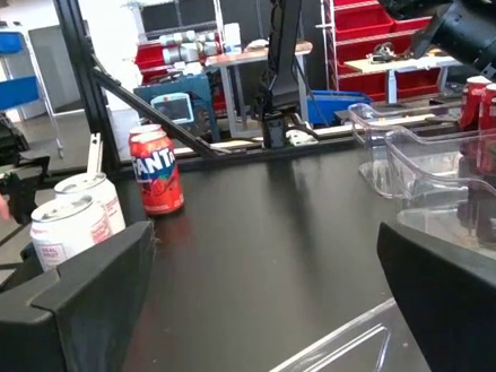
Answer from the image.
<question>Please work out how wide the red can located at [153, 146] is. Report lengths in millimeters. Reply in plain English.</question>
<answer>roughly 63 mm</answer>
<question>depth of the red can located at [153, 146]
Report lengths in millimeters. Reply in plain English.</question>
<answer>That's 537 mm.</answer>
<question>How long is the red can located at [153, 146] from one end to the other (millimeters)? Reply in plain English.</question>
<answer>around 125 mm</answer>
